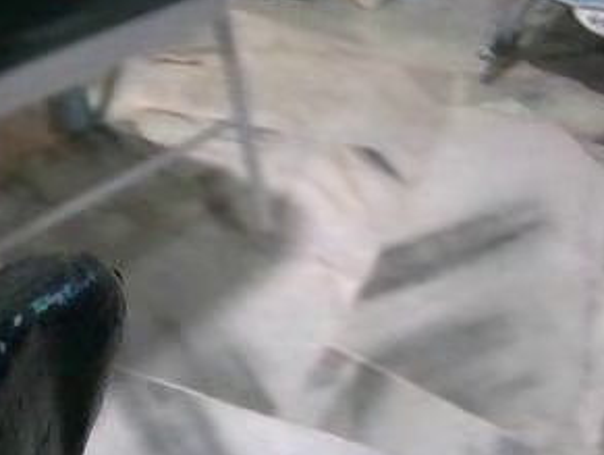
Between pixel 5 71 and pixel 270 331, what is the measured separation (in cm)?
46.3

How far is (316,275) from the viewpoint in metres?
1.196

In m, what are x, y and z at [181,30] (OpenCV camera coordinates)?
(-0.141, -0.230, 1.001)

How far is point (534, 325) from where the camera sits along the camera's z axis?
112.9cm

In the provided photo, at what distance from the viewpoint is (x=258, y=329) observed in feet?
3.654

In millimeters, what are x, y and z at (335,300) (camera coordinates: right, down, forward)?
(45, 99, 1157)

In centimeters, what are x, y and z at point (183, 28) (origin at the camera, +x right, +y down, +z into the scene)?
(-13.9, -23.2, 100.1)

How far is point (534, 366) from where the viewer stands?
1075 millimetres

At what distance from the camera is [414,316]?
113.5 centimetres

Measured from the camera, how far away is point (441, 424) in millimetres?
1004

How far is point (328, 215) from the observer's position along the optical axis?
4.262ft

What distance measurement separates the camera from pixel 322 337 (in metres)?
1.106

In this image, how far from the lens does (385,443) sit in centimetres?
98.2
